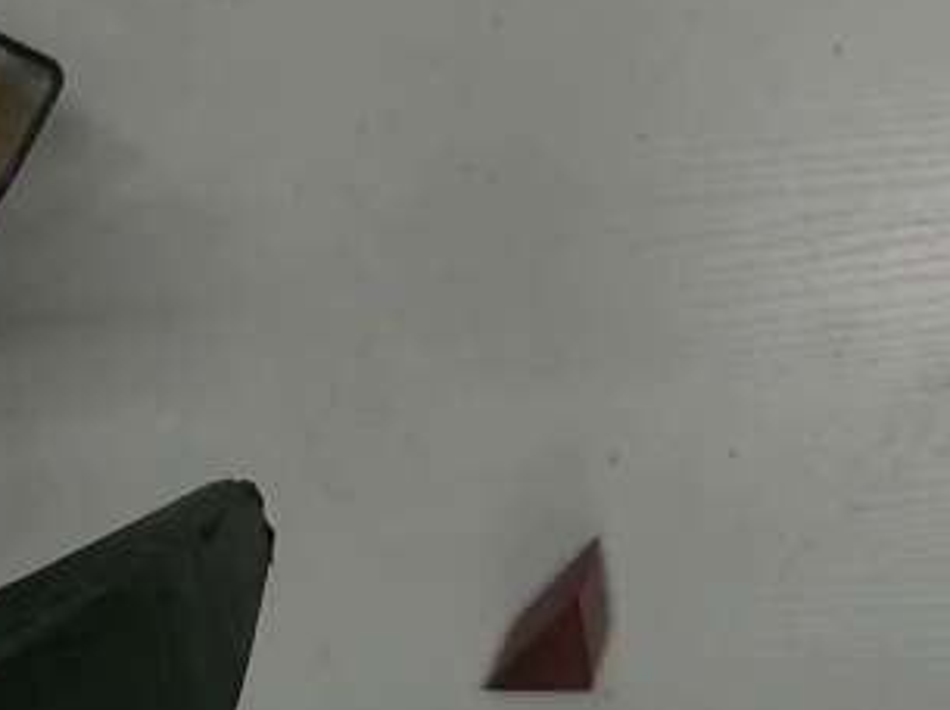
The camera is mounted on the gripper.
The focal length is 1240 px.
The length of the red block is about 4.5 cm.
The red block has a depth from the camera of 33.6 cm.
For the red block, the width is 2.3 cm.
